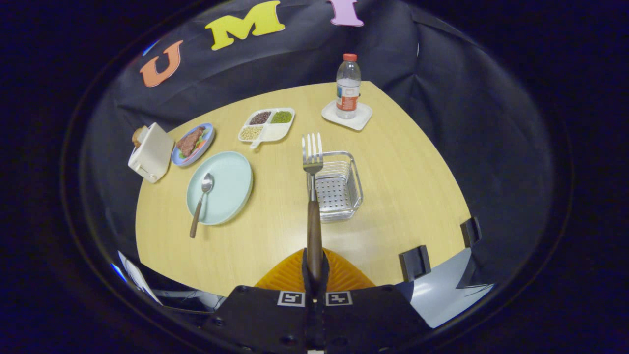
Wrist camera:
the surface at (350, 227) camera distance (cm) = 26.6
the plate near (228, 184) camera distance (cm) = 33.3
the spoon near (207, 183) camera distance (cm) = 33.1
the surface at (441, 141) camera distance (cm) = 64.9
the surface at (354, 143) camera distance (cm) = 36.8
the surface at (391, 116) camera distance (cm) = 41.1
